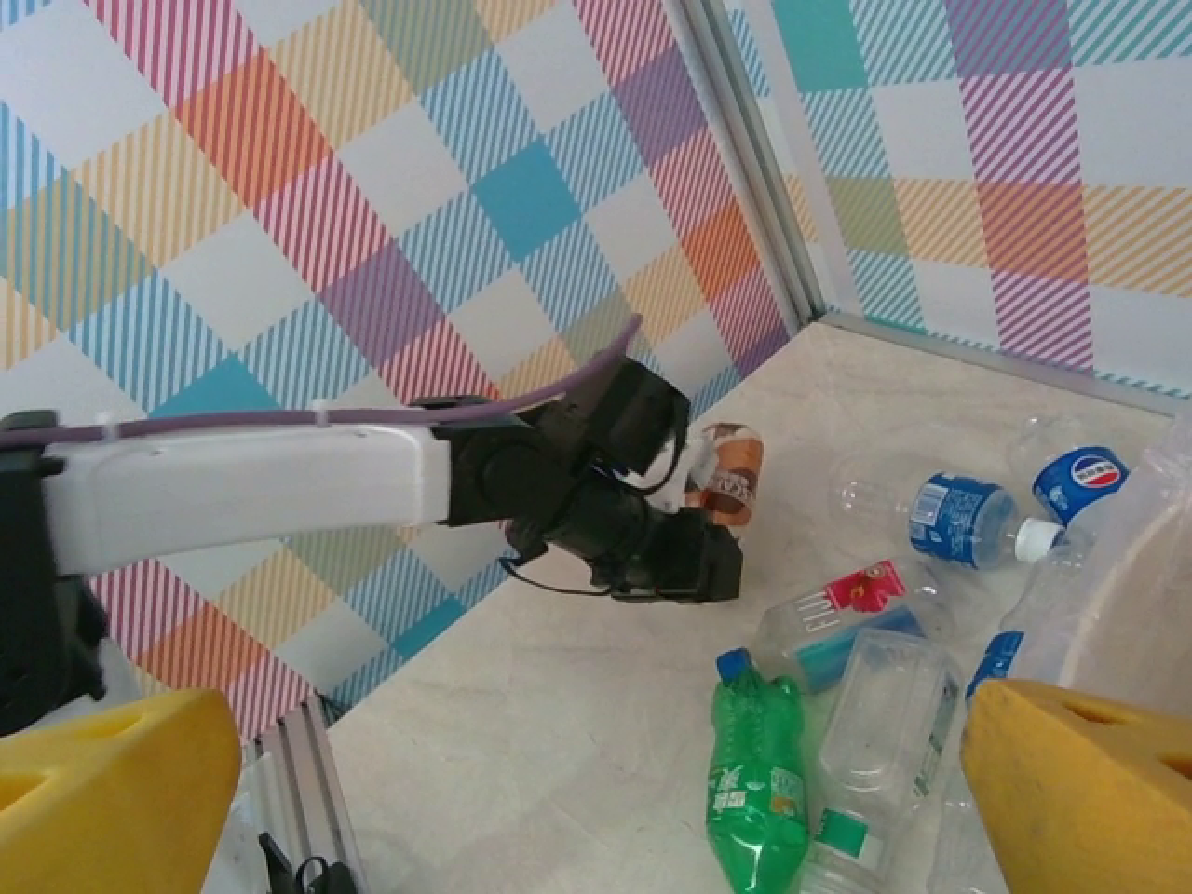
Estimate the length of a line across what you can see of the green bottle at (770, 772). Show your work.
Actual size ≈ 5.8 cm
Edges: (710, 772), (805, 772)
Size in the image = 805 - 710 = 95 px
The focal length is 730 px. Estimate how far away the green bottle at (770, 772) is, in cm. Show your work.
Distance = focal length × actual size / size in the image = 730 × 5.8 / 95 = 44.6 cm
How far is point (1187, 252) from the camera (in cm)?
50.9
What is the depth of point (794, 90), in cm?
70.8
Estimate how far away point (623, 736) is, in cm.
57.2
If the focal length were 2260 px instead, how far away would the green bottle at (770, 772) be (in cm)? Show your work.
Distance = focal length × actual size / size in the image = 2260 × 5.8 / 95 = 138.0 cm
